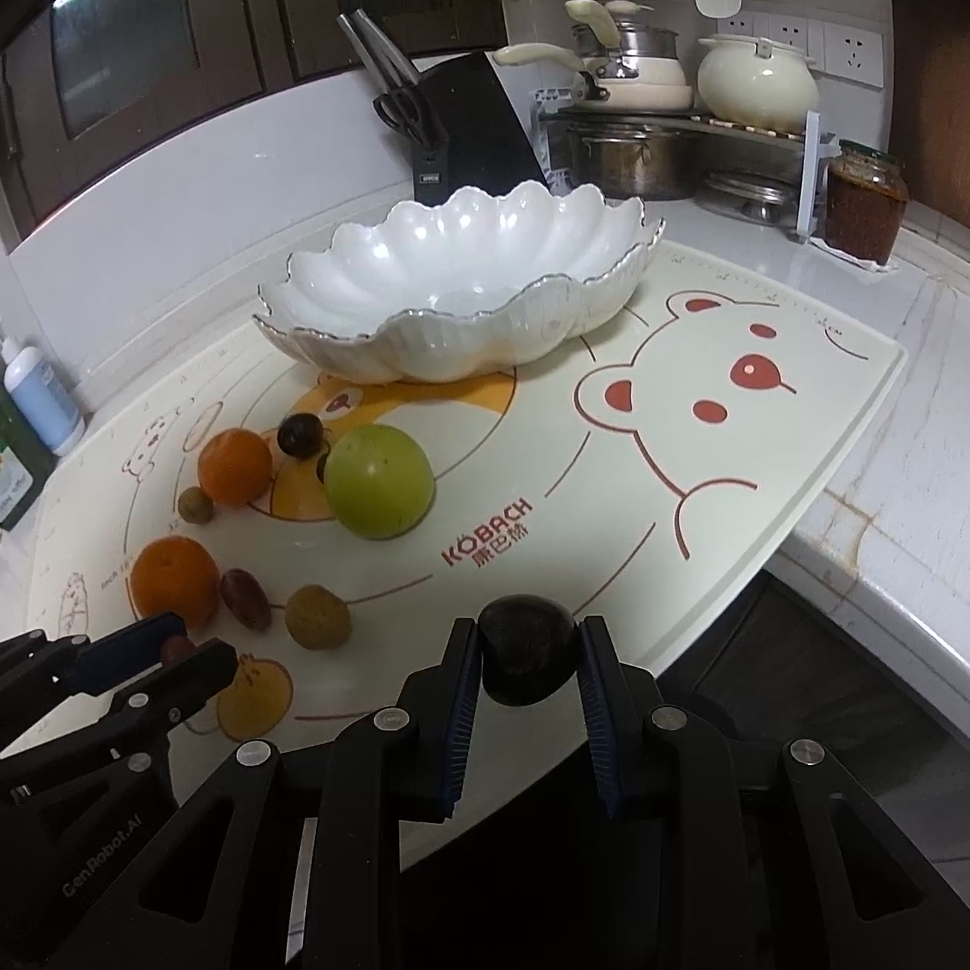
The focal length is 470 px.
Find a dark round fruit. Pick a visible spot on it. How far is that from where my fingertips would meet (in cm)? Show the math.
Where the fingertips would meet: at (531, 636), depth ≈ 12.9 cm
Dark round fruit: at (527, 656), depth ≈ 10.6 cm
Forward = object depth - fingertip depth = 10.6 - 12.9 = -2.3 cm
Right of the fingertips ≈ -0.1 cm
Down from the fingertips ≈ -0.2 cm
Total distance = sqrt(forward^2 + right^2 + down^2) = sqrt((-2.3)^2 + (-0.1)^2 + (-0.2)^2) = 2.3 cm
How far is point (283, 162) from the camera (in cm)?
38.5
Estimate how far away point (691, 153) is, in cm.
47.3
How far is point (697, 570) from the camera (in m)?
0.177
